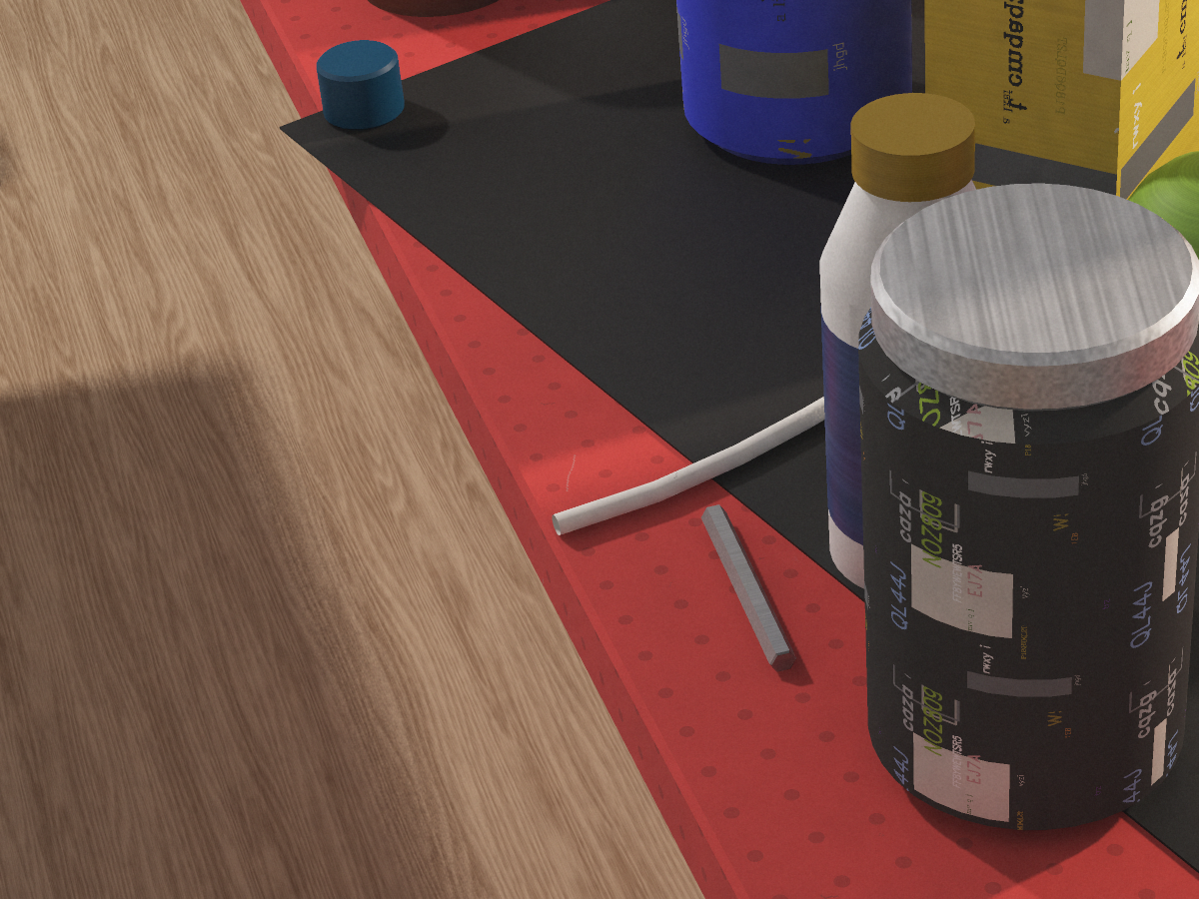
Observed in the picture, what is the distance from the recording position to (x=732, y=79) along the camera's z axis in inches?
34.49

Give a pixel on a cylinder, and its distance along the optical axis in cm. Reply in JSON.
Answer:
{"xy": [360, 85], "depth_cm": 92.4}

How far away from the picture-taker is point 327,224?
2.321 metres

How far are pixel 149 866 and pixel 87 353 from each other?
1.977 feet

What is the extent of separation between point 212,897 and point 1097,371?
121.7 cm

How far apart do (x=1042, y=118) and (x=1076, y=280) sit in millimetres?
232

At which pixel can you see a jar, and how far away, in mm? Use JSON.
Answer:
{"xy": [1030, 502], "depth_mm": 575}

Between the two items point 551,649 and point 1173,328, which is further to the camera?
point 551,649

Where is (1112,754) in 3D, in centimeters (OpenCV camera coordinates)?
(11.9, 7.1, 62.3)

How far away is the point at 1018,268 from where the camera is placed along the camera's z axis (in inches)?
22.96

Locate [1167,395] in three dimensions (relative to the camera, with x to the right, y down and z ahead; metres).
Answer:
(0.121, -0.012, 0.572)

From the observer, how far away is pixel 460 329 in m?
0.833

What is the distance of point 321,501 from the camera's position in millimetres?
2005

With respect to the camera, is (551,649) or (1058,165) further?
(551,649)

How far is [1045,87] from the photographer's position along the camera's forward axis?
793 mm

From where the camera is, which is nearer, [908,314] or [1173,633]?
[908,314]

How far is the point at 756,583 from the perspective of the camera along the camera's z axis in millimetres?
714

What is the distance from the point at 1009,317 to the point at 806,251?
0.938 feet

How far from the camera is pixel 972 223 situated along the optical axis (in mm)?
599
